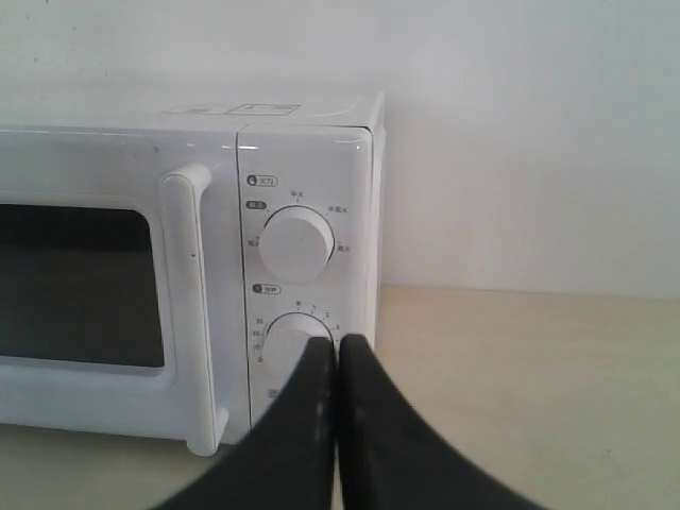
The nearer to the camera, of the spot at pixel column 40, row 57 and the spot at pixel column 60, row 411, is the spot at pixel column 60, row 411.
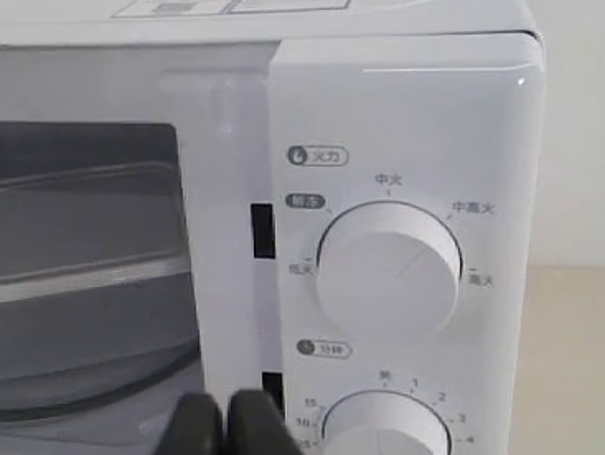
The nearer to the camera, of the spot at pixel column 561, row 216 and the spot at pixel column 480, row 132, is the spot at pixel column 480, row 132.
